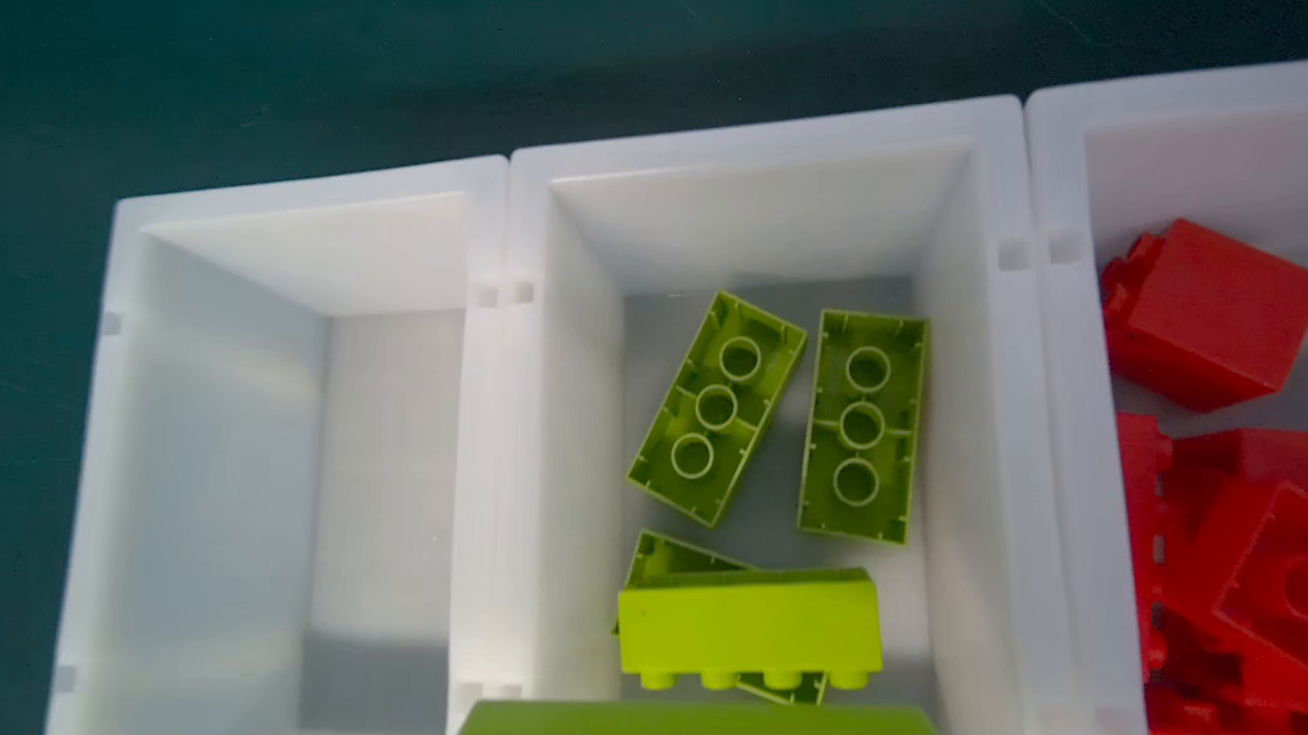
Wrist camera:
Edge to edge, the green lego near 872,347 spans 3 cm.
The green lego near 872,347 appears at a camera distance of 19 cm.
